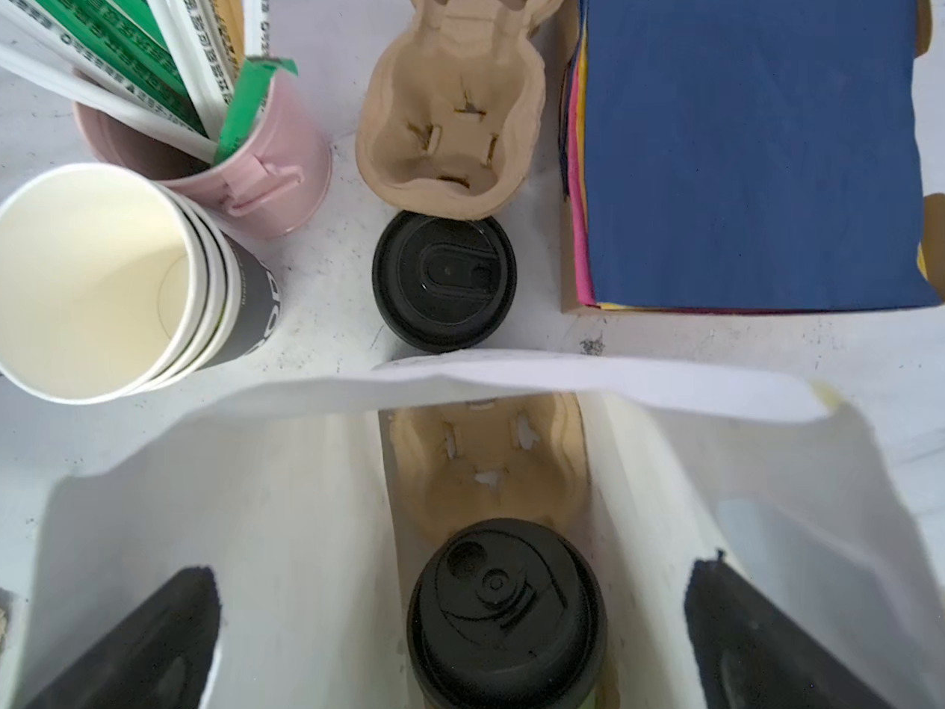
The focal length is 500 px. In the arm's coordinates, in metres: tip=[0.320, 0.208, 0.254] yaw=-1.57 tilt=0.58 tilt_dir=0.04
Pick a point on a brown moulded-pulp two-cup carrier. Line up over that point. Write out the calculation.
Brown moulded-pulp two-cup carrier: pixel (453, 103)
Spot straight below the gripper: (460, 435)
Error right in the picture ≈ -0.005 m
Error up in the picture ≈ 0.198 m
Picture right, in the arm's axes = (cos(yaw), sin(yaw)) = (cos(-1.57), sin(-1.57)) = (0.001, -1.000)
Picture up, in the arm's axes = (-sin(yaw), cos(yaw)) = (1.000, 0.001)
Move = error right × picture right + error up × picture up = -0.005 × (0.001, -1.000) + 0.198 × (1.000, 0.001) = (0.198, 0.005) m
Target = tip + move = (0.320, 0.208) + (0.198, 0.005) = (0.518, 0.213) m
Length of the move = √(0.198² + 0.005²) = 0.198 m
Already lined up (within 0.02 m)? 0.198 ≥ 0.02, so no
